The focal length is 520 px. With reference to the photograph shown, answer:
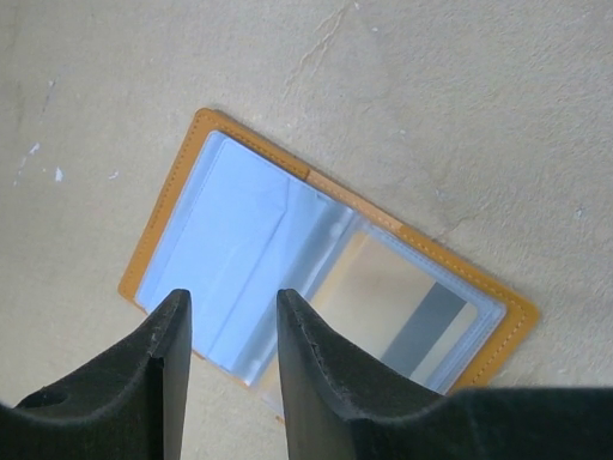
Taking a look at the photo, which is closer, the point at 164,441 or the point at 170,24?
the point at 164,441

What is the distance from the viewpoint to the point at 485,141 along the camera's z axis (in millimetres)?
199

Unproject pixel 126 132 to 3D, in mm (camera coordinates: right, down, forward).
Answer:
(-89, -48, 247)

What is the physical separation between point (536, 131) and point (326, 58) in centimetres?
8.2

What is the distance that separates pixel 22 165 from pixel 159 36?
0.361 ft

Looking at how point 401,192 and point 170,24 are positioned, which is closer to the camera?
point 401,192

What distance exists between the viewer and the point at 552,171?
19.4 cm

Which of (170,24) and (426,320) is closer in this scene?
(426,320)

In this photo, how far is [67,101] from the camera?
256 mm

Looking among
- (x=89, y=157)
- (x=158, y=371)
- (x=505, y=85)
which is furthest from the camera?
(x=89, y=157)

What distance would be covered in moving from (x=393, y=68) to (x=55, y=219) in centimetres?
18.8

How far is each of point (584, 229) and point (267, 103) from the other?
128 millimetres

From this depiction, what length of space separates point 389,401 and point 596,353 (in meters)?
0.15

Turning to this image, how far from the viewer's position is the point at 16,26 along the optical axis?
26.2 cm

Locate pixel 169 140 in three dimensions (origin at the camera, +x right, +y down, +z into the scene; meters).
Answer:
(-0.065, -0.042, 0.240)

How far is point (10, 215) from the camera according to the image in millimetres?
278

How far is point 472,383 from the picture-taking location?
21.3 cm

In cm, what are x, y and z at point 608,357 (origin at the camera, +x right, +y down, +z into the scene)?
(10.5, 4.5, 19.5)

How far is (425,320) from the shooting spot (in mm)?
212

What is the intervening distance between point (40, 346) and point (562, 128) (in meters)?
0.28

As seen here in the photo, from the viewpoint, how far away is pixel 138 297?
0.829ft

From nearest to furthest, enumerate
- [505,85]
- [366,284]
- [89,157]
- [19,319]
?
[505,85] < [366,284] < [89,157] < [19,319]

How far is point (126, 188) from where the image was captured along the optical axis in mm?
251
